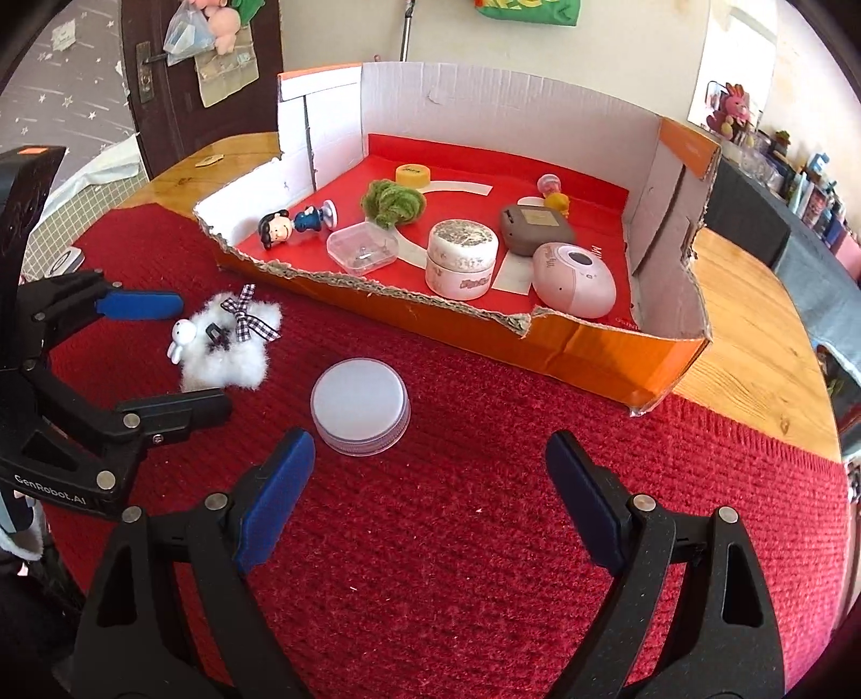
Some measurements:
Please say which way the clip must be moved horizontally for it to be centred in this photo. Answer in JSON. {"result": "right"}
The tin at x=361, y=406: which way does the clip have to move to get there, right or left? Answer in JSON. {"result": "right"}
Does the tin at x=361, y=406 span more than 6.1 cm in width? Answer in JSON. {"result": false}
